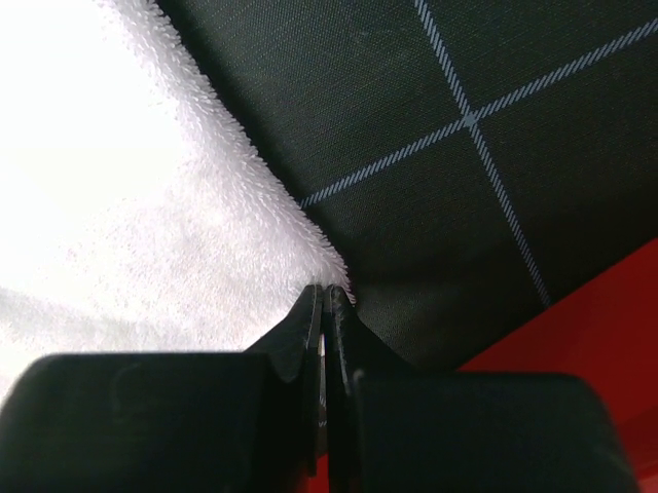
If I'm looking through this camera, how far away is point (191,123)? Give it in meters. 0.126
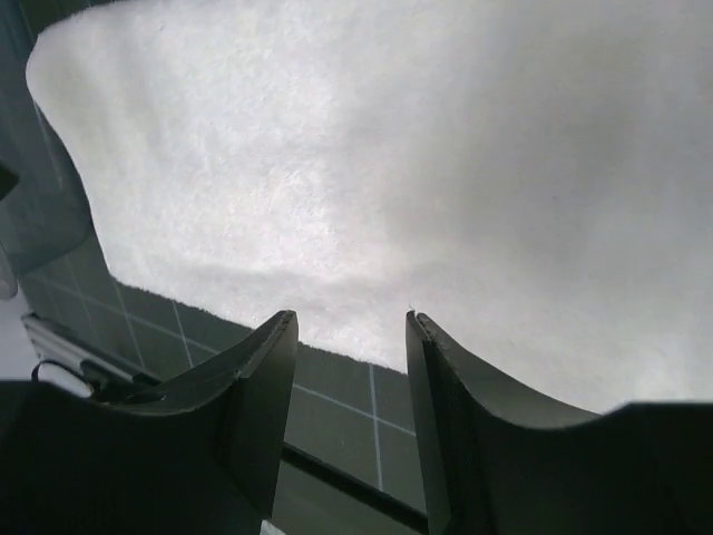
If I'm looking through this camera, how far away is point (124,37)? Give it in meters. 0.244
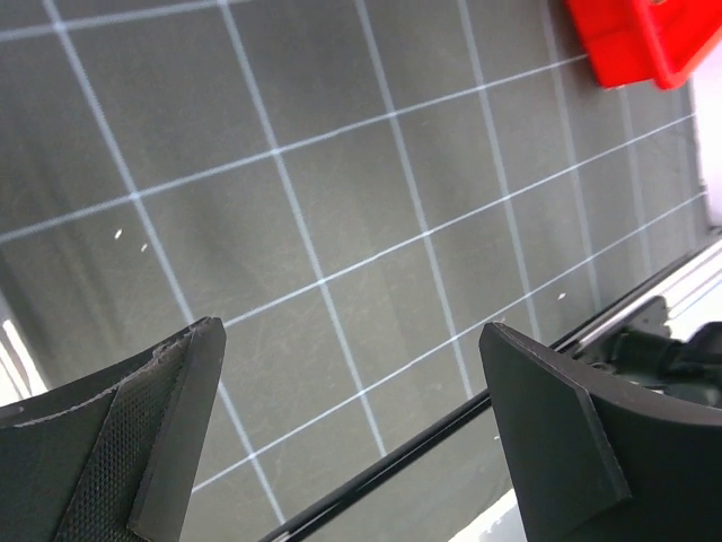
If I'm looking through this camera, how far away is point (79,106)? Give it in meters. 0.278
